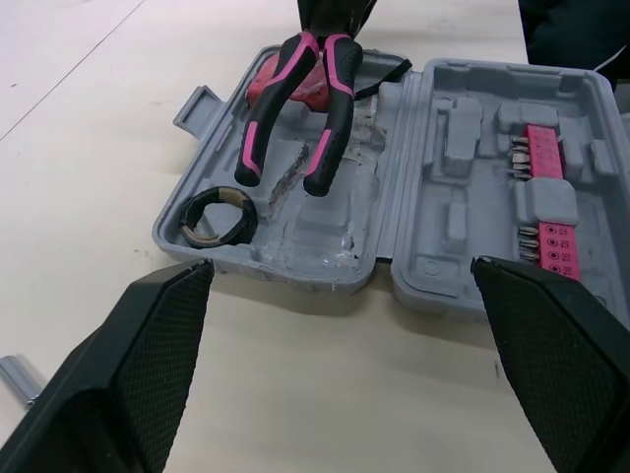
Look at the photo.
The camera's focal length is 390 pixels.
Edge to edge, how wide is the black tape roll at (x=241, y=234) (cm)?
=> 4.4 cm
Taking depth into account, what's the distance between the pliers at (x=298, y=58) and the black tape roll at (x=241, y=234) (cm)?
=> 10.7 cm
